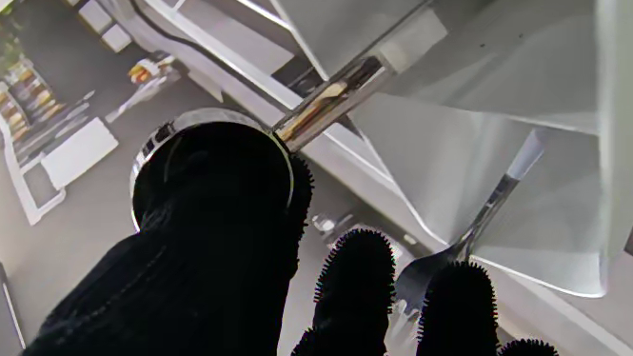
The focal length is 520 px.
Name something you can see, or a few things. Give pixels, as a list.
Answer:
- fork [452, 249]

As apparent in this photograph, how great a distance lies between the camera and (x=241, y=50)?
716 mm

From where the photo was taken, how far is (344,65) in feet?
0.364

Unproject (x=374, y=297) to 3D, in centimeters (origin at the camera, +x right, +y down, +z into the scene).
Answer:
(1.4, 2.9, 12.6)

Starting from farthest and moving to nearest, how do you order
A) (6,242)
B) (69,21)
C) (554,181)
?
(69,21) > (6,242) > (554,181)

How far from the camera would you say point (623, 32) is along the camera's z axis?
0.065 meters

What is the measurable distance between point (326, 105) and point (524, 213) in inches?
3.39

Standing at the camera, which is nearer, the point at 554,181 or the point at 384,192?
the point at 554,181

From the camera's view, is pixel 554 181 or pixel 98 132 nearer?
pixel 554 181

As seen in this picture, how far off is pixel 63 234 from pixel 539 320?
0.489 m

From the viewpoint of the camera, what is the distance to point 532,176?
0.534 feet

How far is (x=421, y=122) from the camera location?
0.454ft

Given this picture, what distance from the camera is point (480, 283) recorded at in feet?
0.410

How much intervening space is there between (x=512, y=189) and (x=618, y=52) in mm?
105

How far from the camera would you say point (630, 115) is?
89 mm

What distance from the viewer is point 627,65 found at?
2.91 inches

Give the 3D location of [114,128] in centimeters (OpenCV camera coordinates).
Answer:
(-27.0, -6.5, 68.2)

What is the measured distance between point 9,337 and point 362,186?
1.256 ft
